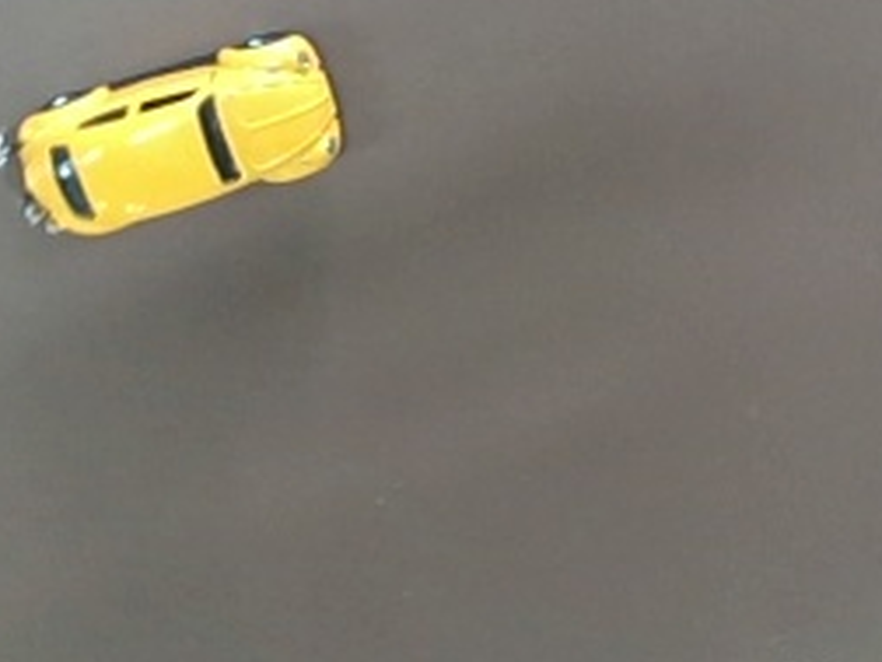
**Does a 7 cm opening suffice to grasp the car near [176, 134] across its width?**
Yes.

